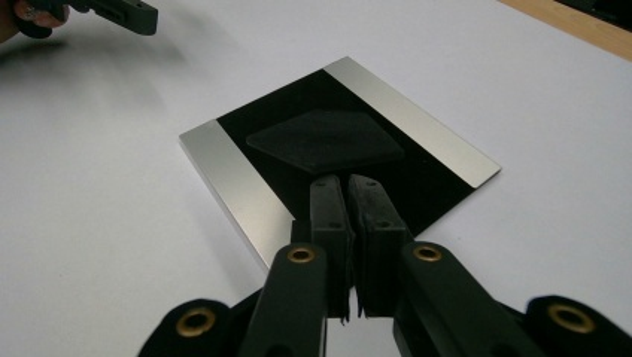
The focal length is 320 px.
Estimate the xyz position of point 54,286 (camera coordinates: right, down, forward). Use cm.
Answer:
(-13.9, 5.7, 17.1)

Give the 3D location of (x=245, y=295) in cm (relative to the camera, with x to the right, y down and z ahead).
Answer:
(-3.6, 6.1, 16.9)

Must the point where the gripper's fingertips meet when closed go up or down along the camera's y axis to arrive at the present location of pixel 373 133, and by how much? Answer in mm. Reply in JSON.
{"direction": "up", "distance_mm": 41}

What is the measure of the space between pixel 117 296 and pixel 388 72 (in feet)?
0.81

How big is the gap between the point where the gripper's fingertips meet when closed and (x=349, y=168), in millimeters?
100

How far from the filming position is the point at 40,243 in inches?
7.29

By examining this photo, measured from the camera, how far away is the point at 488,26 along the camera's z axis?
311mm

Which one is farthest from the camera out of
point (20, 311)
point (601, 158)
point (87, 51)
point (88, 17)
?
point (88, 17)

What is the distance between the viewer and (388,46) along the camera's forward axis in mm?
291

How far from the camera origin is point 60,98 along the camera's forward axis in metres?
0.25

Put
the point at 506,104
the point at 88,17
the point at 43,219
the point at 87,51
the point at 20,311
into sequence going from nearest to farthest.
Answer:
the point at 20,311 < the point at 43,219 < the point at 506,104 < the point at 87,51 < the point at 88,17

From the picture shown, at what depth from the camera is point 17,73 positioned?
0.27 metres

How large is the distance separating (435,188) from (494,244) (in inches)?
1.78

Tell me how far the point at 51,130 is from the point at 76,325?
0.15 meters

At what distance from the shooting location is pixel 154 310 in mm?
164

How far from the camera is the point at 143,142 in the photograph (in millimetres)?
229

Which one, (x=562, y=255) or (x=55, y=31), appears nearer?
(x=562, y=255)

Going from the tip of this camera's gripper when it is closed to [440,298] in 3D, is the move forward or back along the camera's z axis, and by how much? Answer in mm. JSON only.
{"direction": "back", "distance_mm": 54}

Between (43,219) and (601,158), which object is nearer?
(43,219)

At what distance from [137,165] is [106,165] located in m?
0.02

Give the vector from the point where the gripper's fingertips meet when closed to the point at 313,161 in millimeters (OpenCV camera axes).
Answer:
(-10, -20, 100)

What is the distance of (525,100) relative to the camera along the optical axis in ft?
0.82

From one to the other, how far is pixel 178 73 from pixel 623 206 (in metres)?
0.33

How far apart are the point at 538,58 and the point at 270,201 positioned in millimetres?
267

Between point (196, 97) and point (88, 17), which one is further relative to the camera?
point (88, 17)

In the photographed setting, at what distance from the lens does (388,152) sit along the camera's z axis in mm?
217

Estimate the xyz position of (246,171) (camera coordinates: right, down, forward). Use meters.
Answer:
(-0.044, -0.005, 0.212)
